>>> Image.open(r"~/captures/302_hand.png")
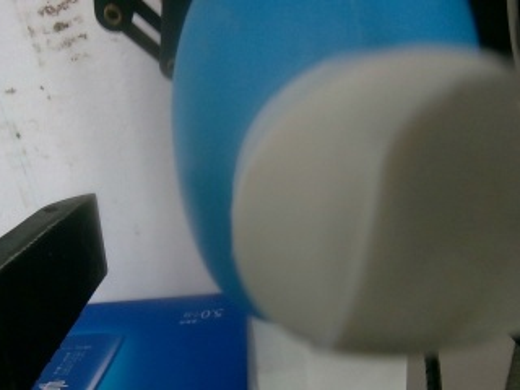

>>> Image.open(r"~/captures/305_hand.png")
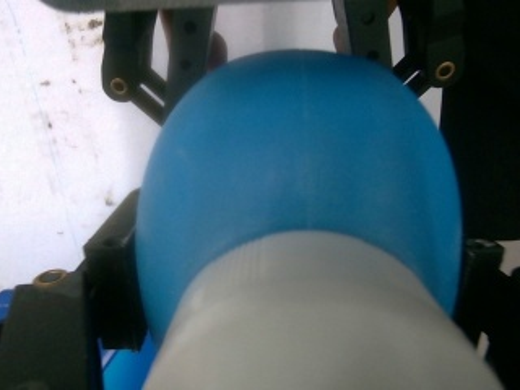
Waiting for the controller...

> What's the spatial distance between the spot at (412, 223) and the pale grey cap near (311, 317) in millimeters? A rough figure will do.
approx. 38 millimetres
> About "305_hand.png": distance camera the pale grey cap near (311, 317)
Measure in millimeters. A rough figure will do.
approx. 53 millimetres
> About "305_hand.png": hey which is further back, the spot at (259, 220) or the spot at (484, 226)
the spot at (484, 226)
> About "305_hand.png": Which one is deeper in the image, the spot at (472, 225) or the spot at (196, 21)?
the spot at (472, 225)
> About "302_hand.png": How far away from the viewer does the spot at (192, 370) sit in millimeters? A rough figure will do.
approx. 224 millimetres
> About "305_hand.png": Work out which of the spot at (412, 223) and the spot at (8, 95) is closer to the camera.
the spot at (412, 223)
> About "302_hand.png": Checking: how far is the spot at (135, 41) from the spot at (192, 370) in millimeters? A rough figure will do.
approx. 197 millimetres
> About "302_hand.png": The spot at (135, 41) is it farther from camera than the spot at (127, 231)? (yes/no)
no
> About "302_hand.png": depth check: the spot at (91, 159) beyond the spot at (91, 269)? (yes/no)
yes
